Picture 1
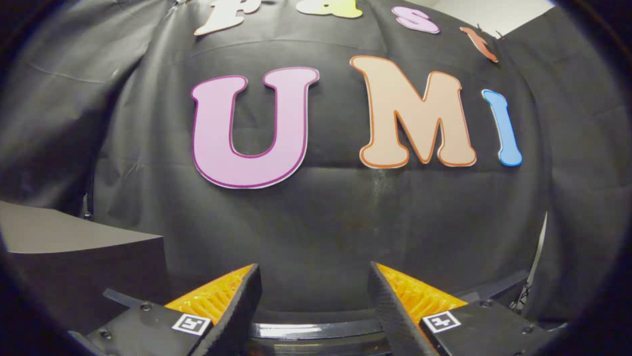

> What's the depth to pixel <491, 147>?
Roughly 45.7 cm from the viewpoint.
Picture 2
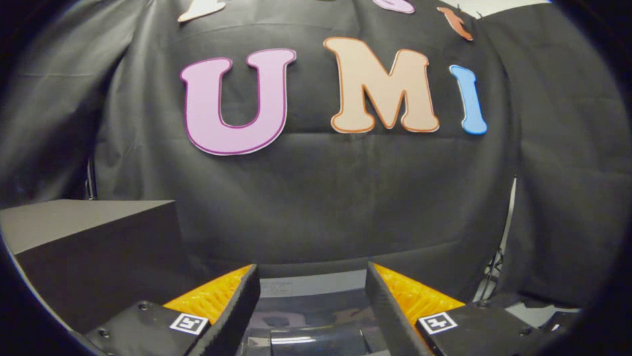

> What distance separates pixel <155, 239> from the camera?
Estimated at 23.0 cm.
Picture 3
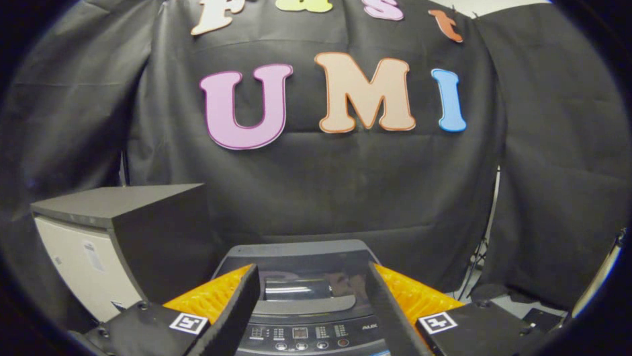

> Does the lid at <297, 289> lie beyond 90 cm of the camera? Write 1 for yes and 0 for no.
0
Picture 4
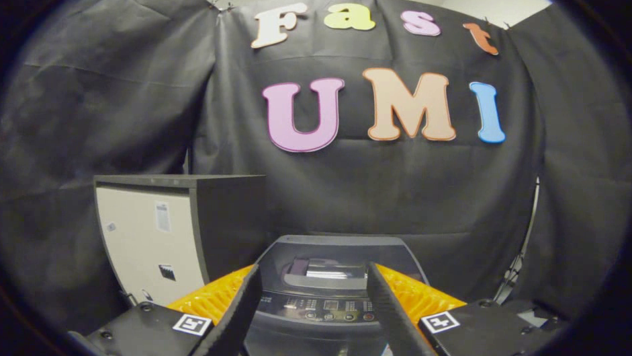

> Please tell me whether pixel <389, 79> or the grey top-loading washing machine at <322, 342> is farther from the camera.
Pixel <389, 79> is the more distant one.
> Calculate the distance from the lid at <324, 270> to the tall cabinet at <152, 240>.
Straight line: 36.4 cm.
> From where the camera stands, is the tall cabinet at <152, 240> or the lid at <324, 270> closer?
The tall cabinet is in front.
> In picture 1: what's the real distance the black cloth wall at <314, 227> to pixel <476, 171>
approx 42.4 cm
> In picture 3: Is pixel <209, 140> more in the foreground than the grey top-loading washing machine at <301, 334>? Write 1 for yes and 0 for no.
0
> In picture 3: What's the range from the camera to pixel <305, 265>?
The depth is 46.6 cm.
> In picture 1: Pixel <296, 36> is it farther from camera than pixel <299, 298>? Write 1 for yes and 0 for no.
1
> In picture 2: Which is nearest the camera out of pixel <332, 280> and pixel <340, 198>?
I'd say pixel <332, 280>.
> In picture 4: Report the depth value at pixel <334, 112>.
I'd say 72.8 cm.
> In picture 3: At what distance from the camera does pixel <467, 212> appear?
I'd say 73.7 cm.
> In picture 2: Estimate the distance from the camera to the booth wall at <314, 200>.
Roughly 52.0 cm from the viewpoint.
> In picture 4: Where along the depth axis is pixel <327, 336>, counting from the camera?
The camera is 26.4 cm from pixel <327, 336>.
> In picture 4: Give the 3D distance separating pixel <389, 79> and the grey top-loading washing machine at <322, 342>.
85.7 cm
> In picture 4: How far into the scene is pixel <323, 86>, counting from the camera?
Estimated at 72.8 cm.
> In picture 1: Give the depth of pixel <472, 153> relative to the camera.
44.6 cm, roughly.
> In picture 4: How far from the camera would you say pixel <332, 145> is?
The depth is 74.3 cm.
